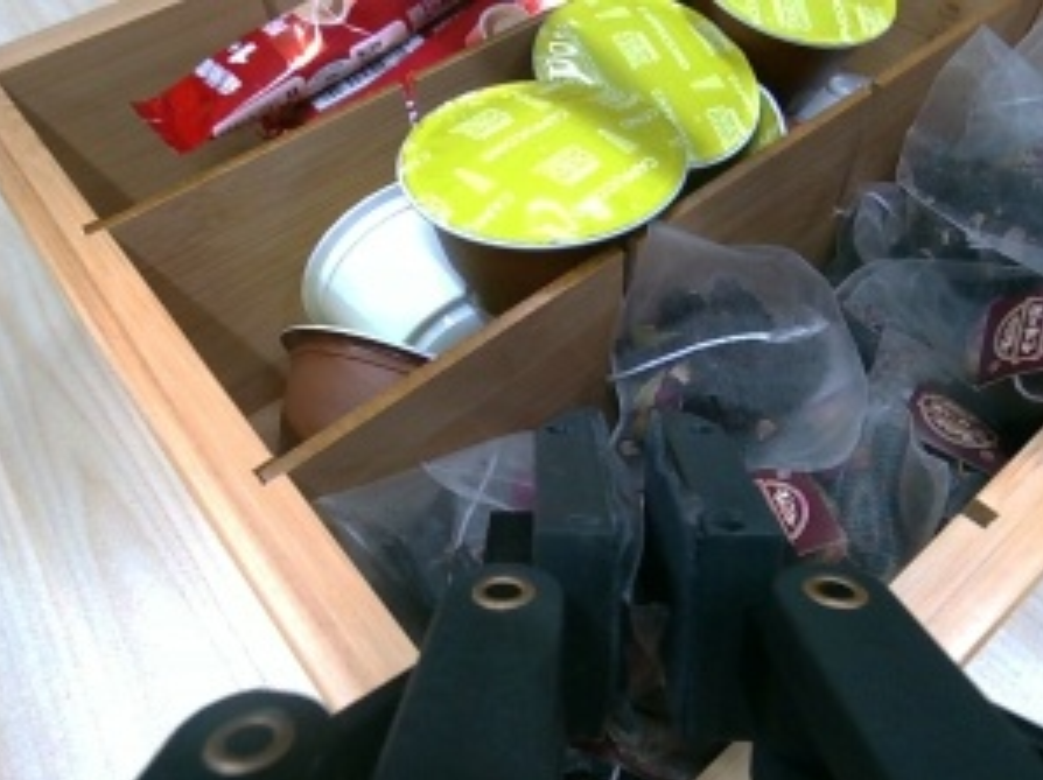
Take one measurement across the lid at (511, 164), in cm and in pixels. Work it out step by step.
True span ≈ 5.1 cm
Edges: (400, 164), (684, 164)
Span in the image = 684 - 400 = 284 px
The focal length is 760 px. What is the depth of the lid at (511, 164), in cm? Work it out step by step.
Depth = focal length · true span / span in the image = 760 · 5.1 / 284 = 13.6 cm
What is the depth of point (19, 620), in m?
0.18
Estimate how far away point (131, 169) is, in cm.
20.1
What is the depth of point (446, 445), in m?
0.13
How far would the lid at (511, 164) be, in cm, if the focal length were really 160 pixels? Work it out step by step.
Depth = focal length · true span / span in the image = 160 · 5.1 / 284 = 2.9 cm
